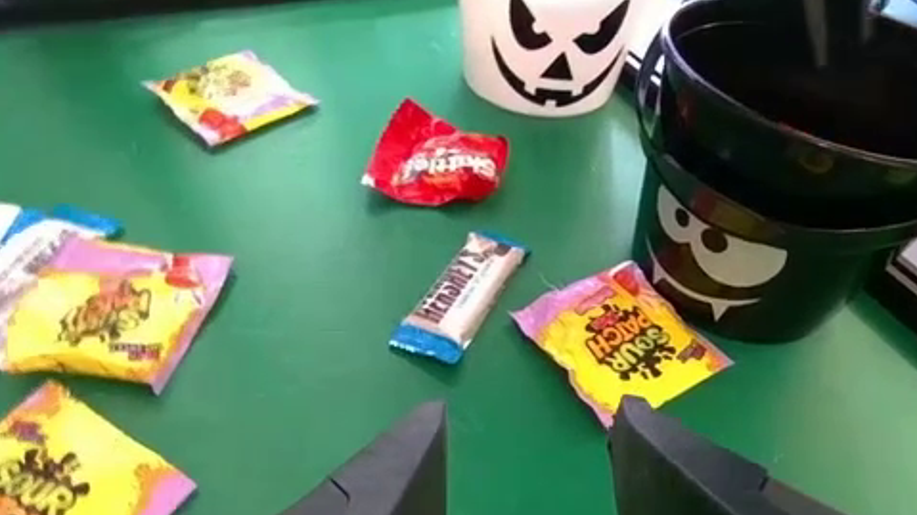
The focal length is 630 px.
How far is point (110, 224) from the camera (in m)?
0.310
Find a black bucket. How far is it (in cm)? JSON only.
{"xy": [873, 161], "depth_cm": 21.1}
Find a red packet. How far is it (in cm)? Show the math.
Location: (435, 163)
Edges: (379, 140), (495, 186)
Apparent size = √((495 − 379)² + (186 − 140)²) = 125 px
Actual size ≈ 7.6 cm
Depth = focal length × actual size / apparent size = 630 × 7.6 / 125 = 38.3 cm
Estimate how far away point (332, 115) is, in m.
0.406
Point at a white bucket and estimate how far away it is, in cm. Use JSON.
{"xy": [546, 20], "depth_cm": 37.2}
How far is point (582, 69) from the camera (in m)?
0.402
